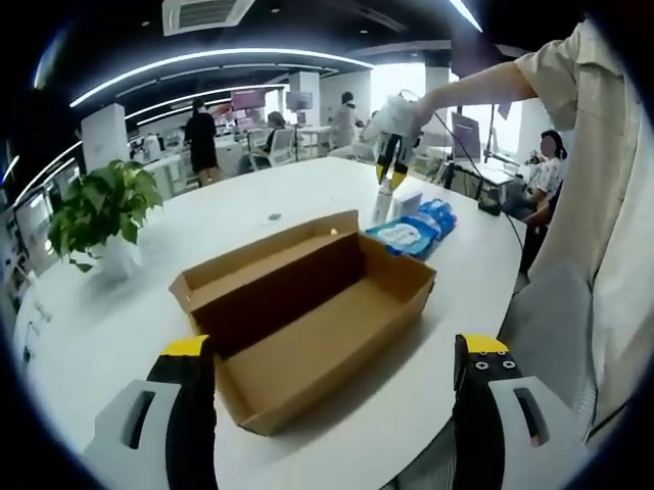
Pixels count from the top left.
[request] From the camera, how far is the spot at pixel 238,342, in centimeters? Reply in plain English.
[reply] The spot at pixel 238,342 appears at a camera distance of 26.6 centimeters.
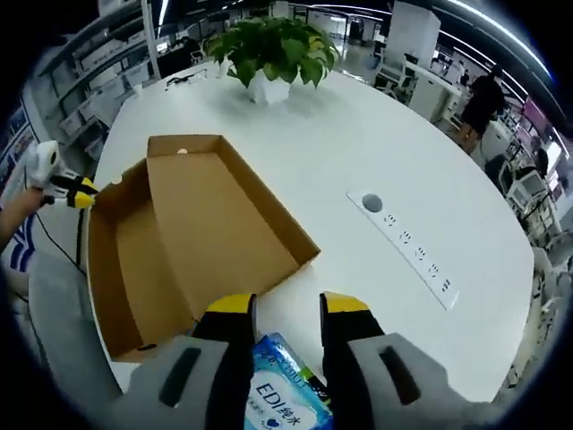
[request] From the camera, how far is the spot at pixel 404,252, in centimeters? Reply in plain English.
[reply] The spot at pixel 404,252 appears at a camera distance of 26.6 centimeters.
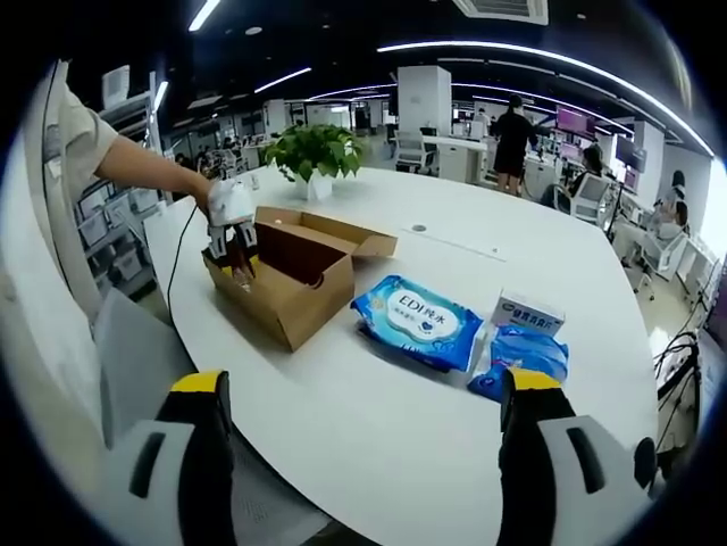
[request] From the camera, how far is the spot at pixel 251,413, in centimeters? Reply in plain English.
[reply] The spot at pixel 251,413 appears at a camera distance of 24.4 centimeters.
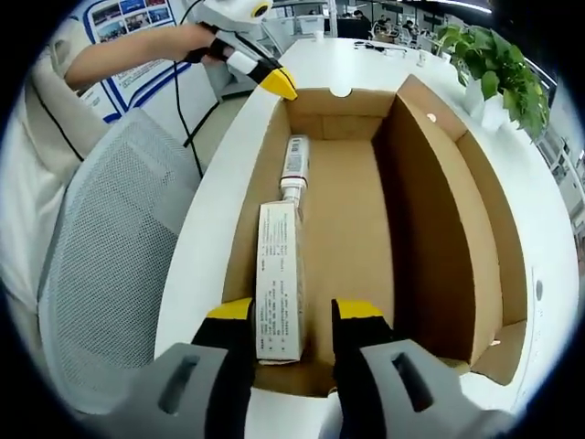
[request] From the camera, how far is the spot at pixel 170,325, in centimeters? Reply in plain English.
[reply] The spot at pixel 170,325 appears at a camera distance of 16.6 centimeters.
